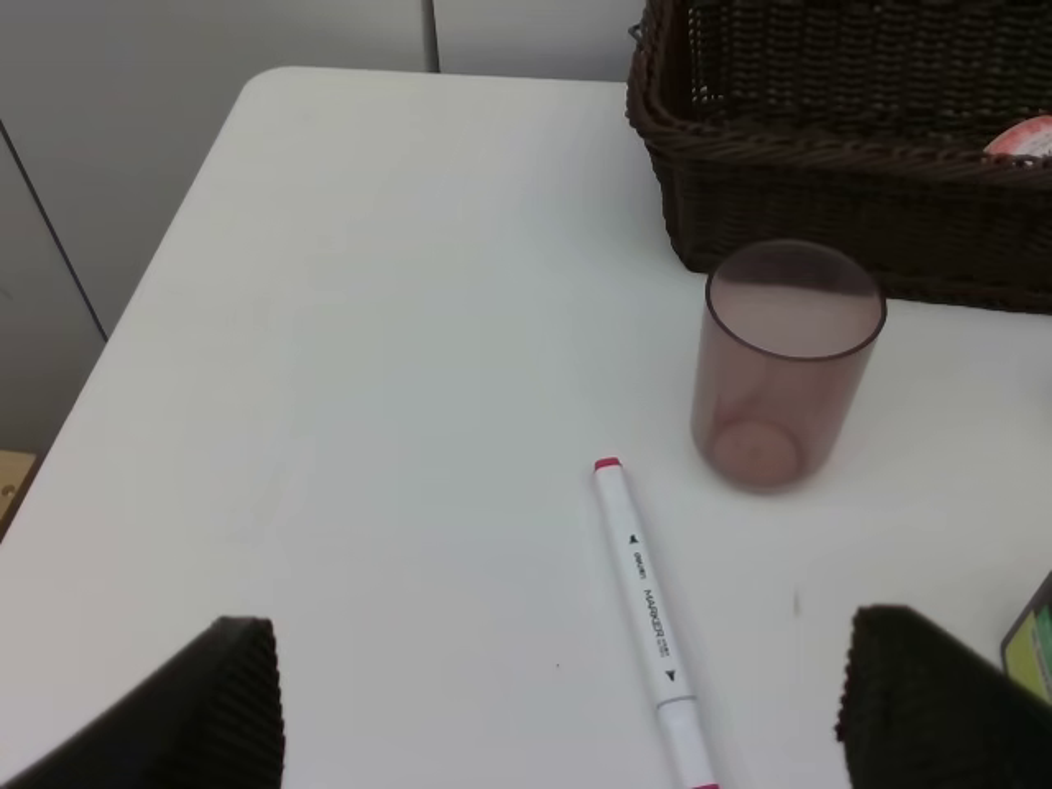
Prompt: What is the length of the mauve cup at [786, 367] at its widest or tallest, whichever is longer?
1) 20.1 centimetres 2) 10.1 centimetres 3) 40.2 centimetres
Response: 2) 10.1 centimetres

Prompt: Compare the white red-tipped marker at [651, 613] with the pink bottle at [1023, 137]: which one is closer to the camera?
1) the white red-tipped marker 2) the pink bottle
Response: 1) the white red-tipped marker

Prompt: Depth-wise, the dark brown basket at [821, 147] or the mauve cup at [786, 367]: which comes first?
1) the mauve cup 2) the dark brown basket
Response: 1) the mauve cup

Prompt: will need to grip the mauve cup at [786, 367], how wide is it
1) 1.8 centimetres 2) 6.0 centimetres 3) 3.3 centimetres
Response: 2) 6.0 centimetres

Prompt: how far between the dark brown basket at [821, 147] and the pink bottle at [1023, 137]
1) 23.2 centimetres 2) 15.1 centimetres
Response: 2) 15.1 centimetres

